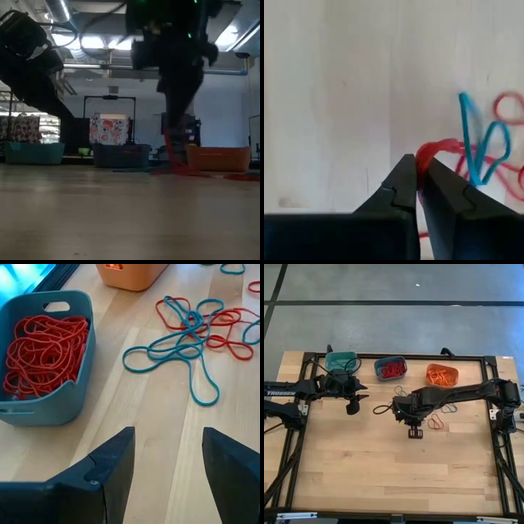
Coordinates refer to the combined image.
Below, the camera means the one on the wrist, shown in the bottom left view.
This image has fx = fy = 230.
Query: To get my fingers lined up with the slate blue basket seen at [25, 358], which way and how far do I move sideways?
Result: 15 cm to the left
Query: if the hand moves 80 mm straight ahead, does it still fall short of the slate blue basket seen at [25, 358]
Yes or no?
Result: yes
